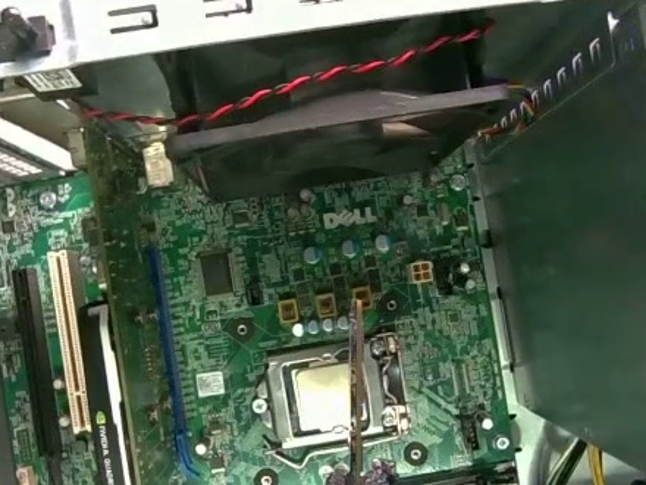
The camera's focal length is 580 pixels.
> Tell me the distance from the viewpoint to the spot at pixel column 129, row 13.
Maybe 0.136 metres.
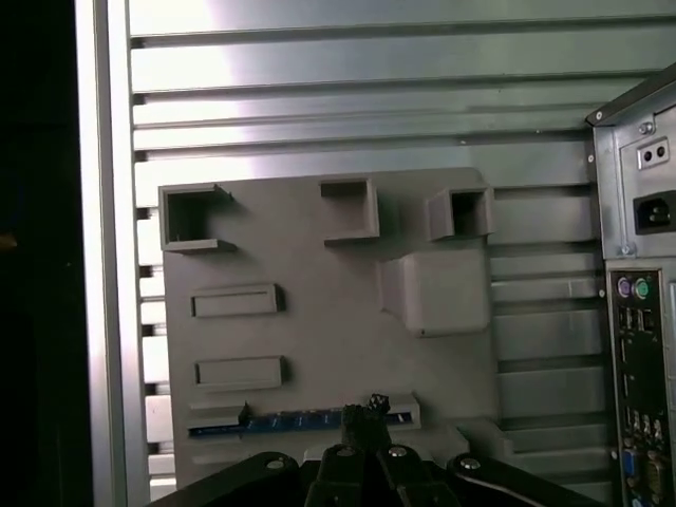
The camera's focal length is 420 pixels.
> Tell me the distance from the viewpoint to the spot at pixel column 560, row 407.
Maybe 0.287 metres.
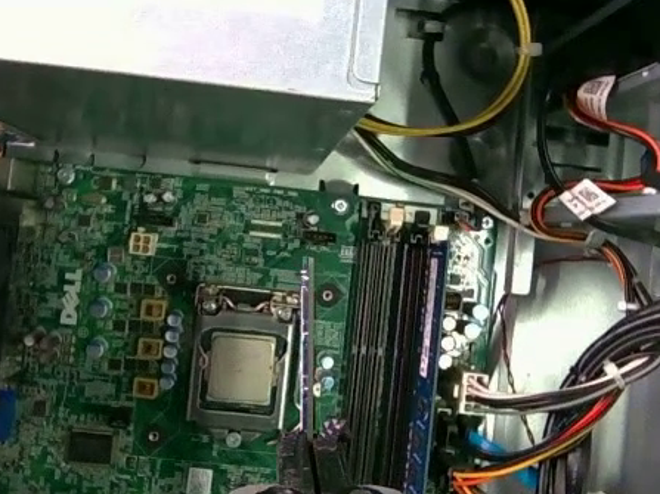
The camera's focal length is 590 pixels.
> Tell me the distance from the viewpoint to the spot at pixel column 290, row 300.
Maybe 0.278 metres.
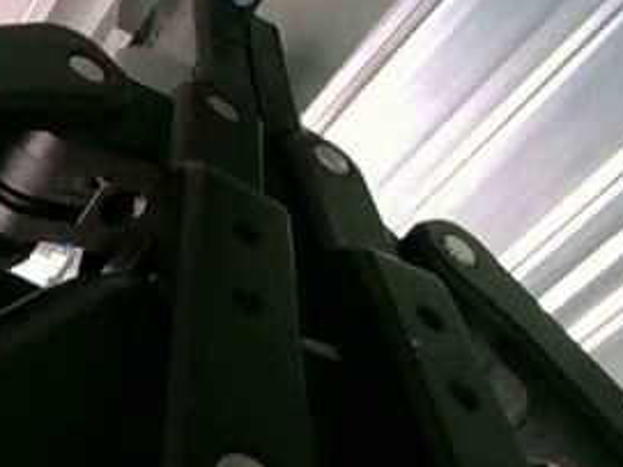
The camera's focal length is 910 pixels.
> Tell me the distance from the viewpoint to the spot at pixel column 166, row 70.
Maybe 0.135 metres.
